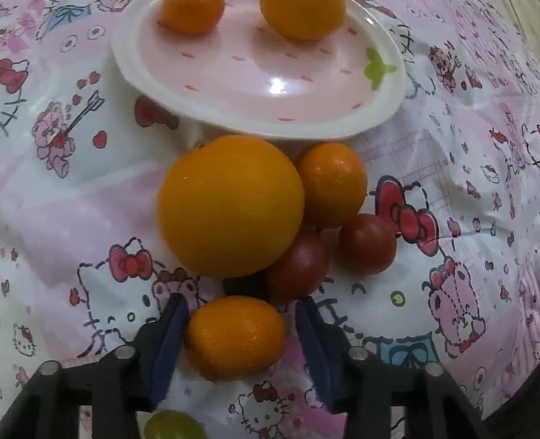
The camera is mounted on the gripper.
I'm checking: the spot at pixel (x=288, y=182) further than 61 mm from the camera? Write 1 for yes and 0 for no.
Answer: 1
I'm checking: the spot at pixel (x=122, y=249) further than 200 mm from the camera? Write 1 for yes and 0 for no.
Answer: 0
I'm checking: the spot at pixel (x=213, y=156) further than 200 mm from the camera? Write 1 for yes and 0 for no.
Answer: 0
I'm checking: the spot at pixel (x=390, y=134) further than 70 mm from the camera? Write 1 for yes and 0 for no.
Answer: 1
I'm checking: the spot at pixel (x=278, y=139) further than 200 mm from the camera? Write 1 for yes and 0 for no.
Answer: 0
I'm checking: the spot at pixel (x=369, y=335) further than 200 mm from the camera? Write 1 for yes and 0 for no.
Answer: 0
